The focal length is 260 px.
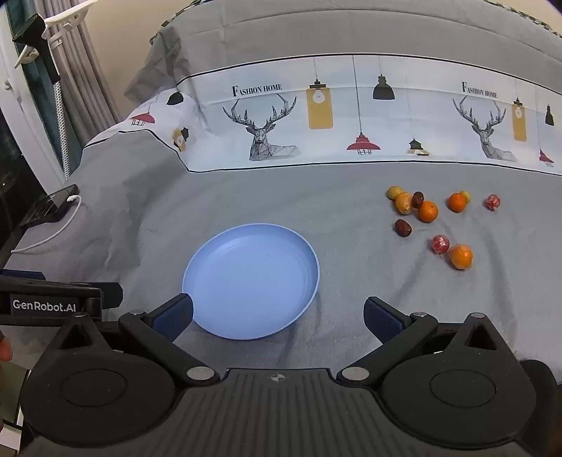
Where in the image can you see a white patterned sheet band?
(351,116)

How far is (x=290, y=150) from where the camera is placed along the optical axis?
613 mm

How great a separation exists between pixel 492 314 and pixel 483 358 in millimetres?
331

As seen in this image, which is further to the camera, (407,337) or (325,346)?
(325,346)

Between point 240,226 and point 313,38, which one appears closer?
point 240,226

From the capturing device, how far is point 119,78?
0.788m

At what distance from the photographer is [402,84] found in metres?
0.531

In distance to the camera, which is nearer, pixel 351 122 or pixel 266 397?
pixel 266 397

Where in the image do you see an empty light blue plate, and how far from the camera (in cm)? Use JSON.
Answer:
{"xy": [218, 257], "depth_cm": 41.7}

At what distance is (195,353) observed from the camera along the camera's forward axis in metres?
0.310

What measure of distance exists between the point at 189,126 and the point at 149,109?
12.3 cm

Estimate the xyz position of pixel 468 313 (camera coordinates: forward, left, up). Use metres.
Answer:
(0.281, -0.259, -0.107)

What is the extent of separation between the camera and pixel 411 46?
47.1cm

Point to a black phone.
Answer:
(49, 206)

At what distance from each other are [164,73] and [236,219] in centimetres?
59.9

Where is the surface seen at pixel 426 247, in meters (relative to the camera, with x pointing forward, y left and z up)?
(0.374, -0.235, -0.019)

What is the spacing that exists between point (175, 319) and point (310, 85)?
0.643 meters

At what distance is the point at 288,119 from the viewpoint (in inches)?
24.59

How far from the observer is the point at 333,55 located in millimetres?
532

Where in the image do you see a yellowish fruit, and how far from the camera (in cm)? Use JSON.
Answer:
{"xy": [394, 192], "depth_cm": 45.0}

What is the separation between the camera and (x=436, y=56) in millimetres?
467
